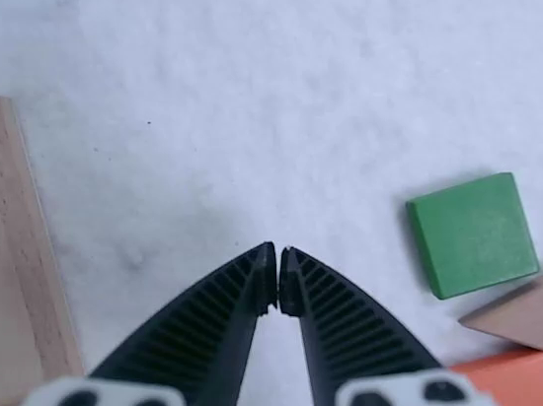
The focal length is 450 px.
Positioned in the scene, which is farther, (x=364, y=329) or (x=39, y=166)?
(x=39, y=166)

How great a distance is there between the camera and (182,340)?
0.094 metres

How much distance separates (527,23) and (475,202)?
0.069 metres

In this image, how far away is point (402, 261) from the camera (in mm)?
169

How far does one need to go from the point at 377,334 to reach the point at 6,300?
151mm

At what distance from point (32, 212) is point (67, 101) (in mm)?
45

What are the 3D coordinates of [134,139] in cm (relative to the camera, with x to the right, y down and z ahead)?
(-5.3, -2.5, 17.4)

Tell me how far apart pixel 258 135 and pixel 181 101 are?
32mm

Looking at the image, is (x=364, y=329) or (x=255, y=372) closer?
(x=364, y=329)

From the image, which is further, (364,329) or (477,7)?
(477,7)

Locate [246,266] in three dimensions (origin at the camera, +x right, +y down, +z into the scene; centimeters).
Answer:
(-0.7, 1.7, 12.2)

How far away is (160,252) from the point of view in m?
0.176

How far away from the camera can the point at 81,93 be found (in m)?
0.174

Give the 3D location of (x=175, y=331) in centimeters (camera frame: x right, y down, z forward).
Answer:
(-2.0, 2.7, 9.6)

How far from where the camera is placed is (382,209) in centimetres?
16.8

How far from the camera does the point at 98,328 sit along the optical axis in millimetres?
179

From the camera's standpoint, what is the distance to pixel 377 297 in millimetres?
171

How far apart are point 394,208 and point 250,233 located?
0.055m

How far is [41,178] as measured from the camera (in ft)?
0.573

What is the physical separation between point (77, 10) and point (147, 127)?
53 mm

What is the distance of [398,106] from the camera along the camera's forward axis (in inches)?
6.52
